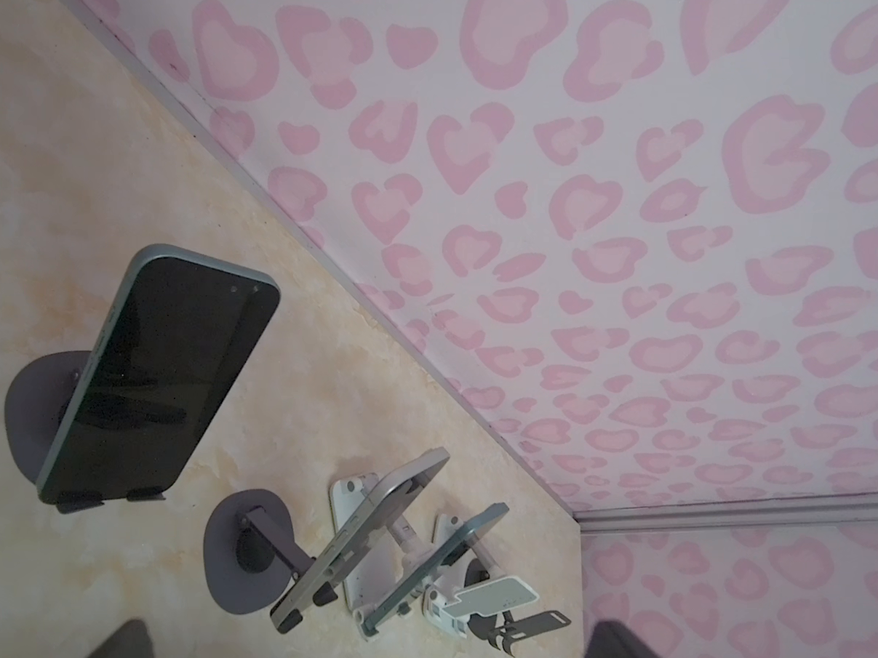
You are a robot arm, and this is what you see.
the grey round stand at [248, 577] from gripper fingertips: 30.2 cm
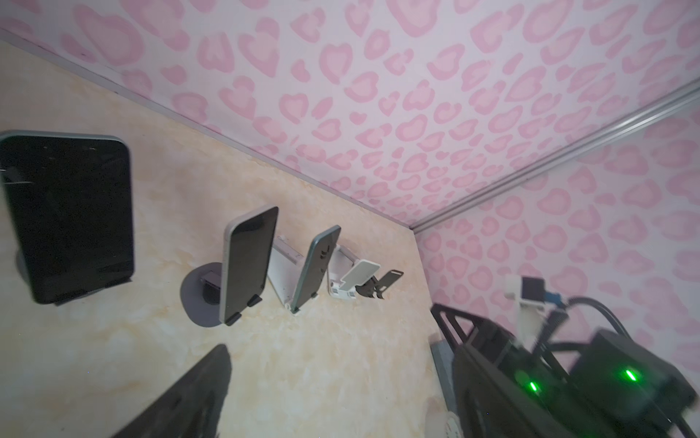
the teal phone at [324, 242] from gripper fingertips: 27.5 cm
